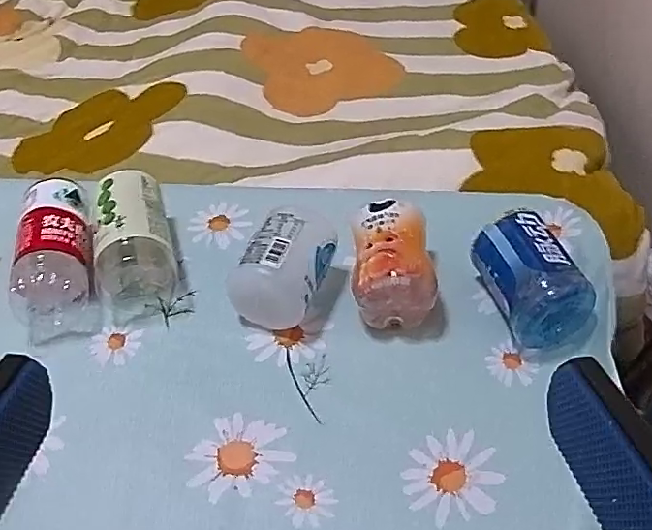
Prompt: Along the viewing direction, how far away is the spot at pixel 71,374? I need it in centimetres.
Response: 41.0 centimetres.

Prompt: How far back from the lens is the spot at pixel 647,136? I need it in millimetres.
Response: It's 982 millimetres away.

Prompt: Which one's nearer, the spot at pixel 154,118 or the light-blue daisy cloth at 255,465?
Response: the light-blue daisy cloth at 255,465

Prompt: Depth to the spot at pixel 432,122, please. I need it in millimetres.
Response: 893 millimetres, roughly.

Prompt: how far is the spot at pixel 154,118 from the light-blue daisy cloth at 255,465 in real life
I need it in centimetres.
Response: Best guess: 68.1 centimetres.

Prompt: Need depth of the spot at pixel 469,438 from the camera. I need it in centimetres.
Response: Roughly 37.8 centimetres from the viewpoint.

